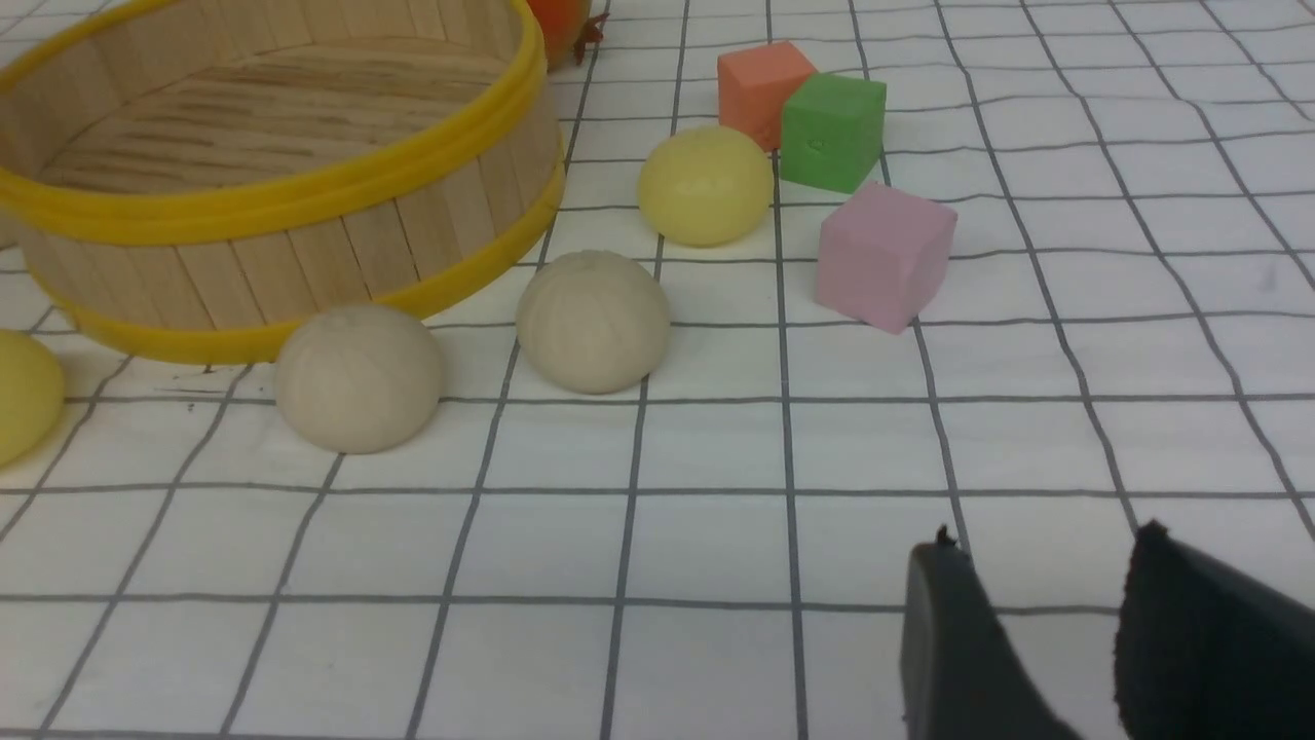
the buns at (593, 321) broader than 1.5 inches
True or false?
true
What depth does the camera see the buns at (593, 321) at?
That's 11.8 inches.
